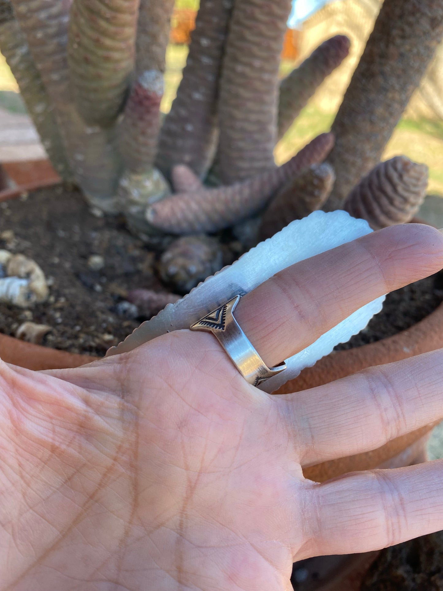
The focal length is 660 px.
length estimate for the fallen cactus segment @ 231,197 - 9.2 cm
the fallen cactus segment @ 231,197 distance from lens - 31.7 cm
